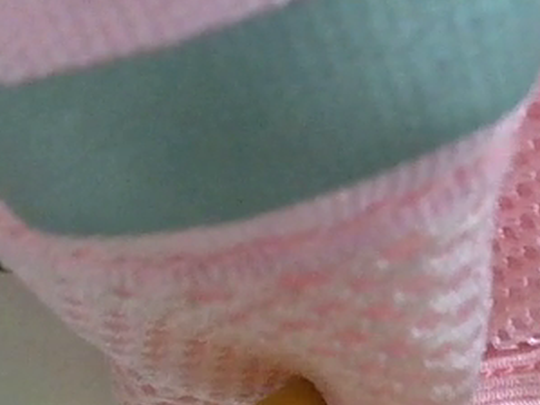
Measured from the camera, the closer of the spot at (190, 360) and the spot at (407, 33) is the spot at (407, 33).
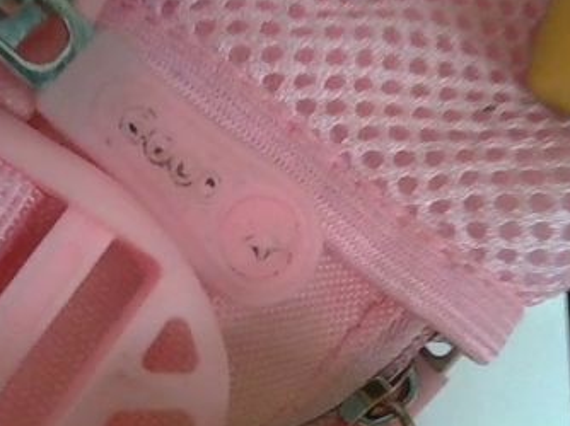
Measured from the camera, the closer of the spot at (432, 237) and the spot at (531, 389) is the spot at (432, 237).
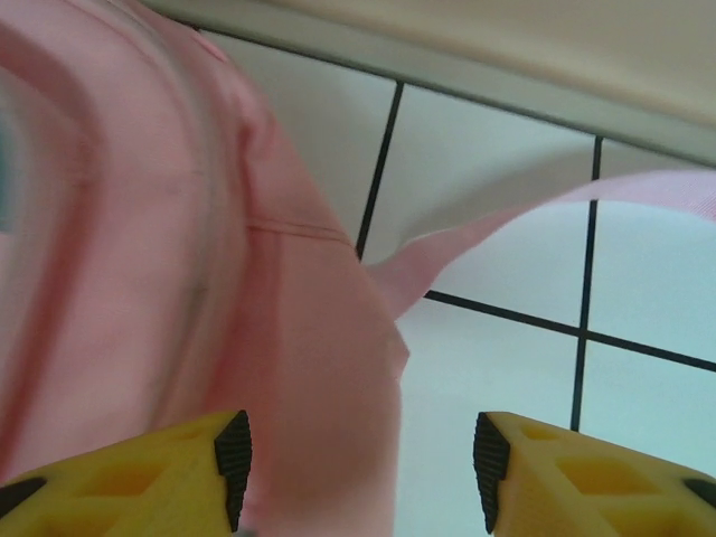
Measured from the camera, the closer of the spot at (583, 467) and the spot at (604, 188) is the spot at (583, 467).
